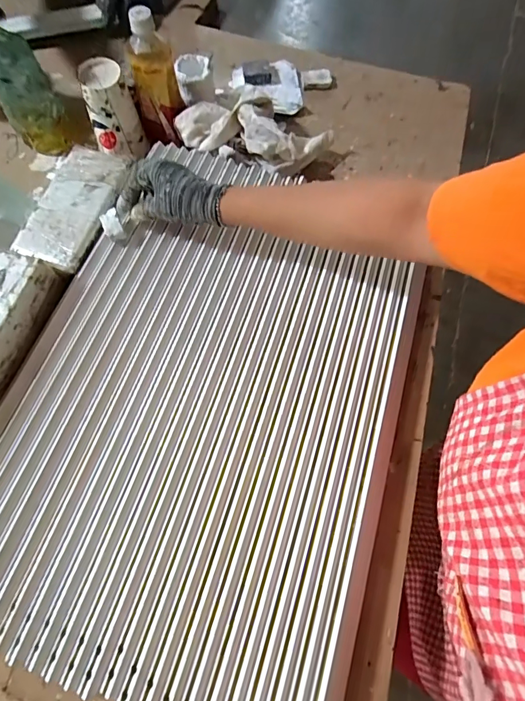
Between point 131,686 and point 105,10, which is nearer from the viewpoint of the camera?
point 131,686

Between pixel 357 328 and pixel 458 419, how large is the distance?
0.301 metres

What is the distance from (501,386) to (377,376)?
325mm

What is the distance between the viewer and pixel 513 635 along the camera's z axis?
0.173 meters

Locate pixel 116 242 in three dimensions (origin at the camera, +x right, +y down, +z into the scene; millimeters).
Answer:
(-199, -147, 535)

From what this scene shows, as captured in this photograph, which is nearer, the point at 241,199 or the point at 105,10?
the point at 241,199

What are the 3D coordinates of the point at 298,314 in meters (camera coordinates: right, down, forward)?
(0.051, -0.052, 0.555)

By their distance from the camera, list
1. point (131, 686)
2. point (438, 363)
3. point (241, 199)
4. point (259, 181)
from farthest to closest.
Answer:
point (438, 363)
point (259, 181)
point (241, 199)
point (131, 686)

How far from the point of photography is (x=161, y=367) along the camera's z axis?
1.807ft

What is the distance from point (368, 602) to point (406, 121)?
75.5 centimetres

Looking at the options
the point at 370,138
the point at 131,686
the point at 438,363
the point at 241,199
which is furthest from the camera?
the point at 438,363

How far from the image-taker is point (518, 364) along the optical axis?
25.4cm

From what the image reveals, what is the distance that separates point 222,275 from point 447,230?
31.4 cm

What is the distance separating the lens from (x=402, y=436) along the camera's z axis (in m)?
0.493

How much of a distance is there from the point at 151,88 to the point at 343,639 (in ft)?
2.474

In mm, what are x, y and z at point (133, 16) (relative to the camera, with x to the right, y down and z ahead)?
(-167, -434, 510)

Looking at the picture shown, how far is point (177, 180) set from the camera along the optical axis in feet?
1.537

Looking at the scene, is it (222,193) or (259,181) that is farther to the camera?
(259,181)

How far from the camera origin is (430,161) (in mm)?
677

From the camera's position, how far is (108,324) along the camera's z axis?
0.540 metres

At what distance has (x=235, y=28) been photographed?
2.208 metres

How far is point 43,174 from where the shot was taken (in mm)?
658

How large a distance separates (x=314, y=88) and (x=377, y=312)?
0.482 meters
